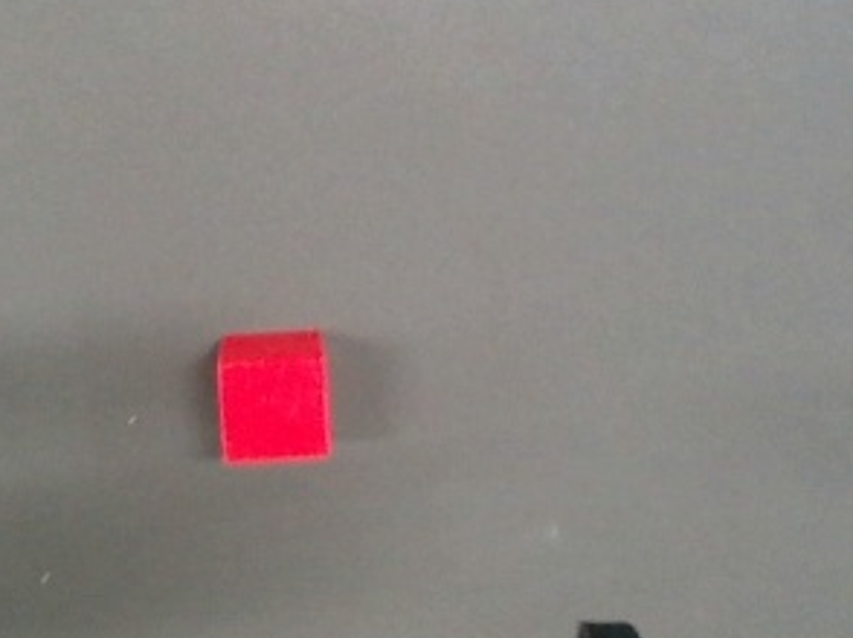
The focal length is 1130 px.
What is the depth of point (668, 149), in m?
0.391
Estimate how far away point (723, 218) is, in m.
0.396
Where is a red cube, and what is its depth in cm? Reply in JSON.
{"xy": [274, 398], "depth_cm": 36.5}
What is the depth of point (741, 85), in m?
0.388
